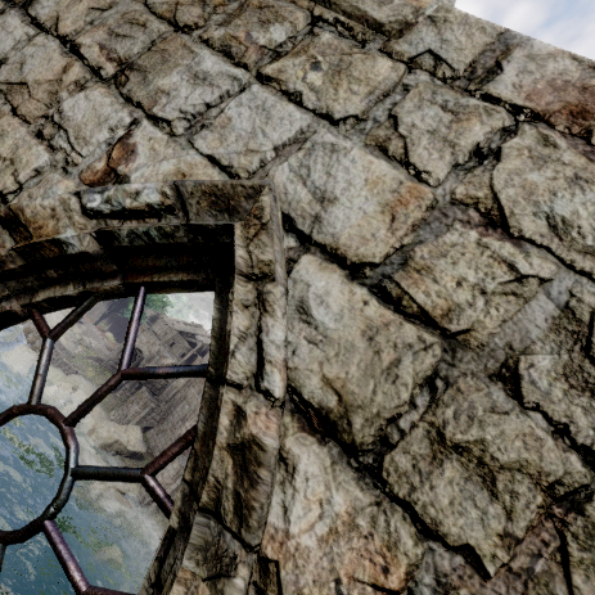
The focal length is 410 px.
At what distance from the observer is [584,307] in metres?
1.23

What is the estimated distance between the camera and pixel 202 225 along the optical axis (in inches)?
56.8

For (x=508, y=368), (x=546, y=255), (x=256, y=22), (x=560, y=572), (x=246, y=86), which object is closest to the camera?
(x=560, y=572)

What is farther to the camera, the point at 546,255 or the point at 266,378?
the point at 546,255

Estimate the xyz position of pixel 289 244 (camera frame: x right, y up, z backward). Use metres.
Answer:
(-0.03, 0.18, -1.41)

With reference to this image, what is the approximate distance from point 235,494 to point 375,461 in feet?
1.25

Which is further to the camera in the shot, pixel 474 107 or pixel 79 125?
pixel 79 125

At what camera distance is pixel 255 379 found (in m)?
1.19

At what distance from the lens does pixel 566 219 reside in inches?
52.9

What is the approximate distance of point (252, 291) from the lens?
1.32 meters

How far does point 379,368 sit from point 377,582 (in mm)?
530

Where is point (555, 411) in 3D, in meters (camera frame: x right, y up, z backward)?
(0.66, -0.30, -1.13)

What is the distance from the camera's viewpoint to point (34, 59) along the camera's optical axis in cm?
199

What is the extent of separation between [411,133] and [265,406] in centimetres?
110

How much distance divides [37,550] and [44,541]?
82 centimetres

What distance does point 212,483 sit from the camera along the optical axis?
1.10 metres

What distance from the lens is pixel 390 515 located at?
1.06 meters

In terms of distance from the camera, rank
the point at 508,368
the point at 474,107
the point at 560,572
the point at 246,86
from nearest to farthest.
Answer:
1. the point at 560,572
2. the point at 508,368
3. the point at 474,107
4. the point at 246,86

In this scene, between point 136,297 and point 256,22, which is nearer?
point 136,297

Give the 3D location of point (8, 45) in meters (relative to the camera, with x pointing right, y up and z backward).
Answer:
(-1.54, 1.34, -2.07)

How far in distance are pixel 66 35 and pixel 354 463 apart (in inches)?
95.4

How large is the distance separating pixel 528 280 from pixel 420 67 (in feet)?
3.11

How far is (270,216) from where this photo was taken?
1.37m
